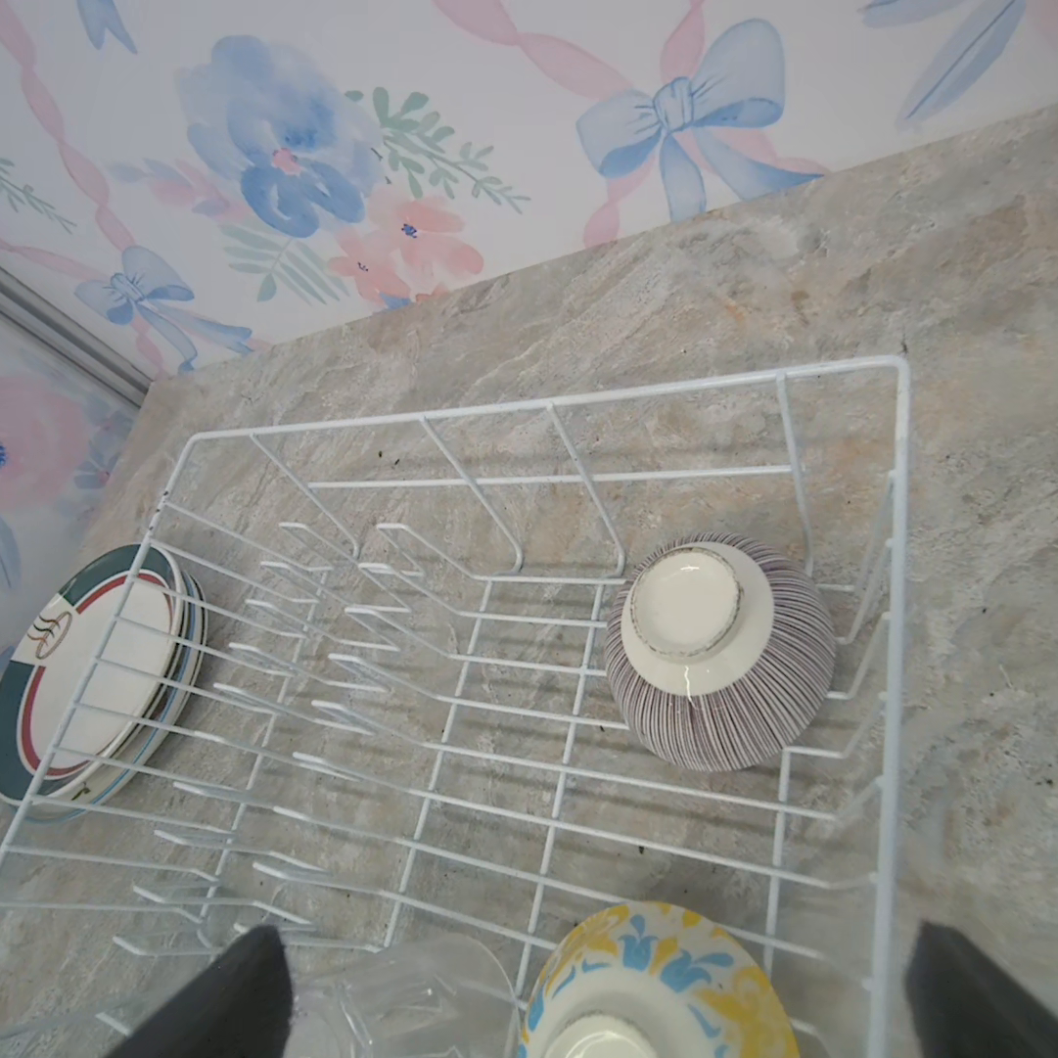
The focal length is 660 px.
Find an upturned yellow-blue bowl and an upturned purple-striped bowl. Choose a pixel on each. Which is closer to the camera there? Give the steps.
Upturned yellow-blue bowl: pixel (662, 1039), depth ≈ 23.1 cm
Upturned purple-striped bowl: pixel (715, 653), depth ≈ 27.6 cm
Compare the depths: 23.1 < 27.6
Answer: upturned yellow-blue bowl
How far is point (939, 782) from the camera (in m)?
0.293
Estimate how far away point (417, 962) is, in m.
0.288
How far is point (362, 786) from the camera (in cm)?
42.2
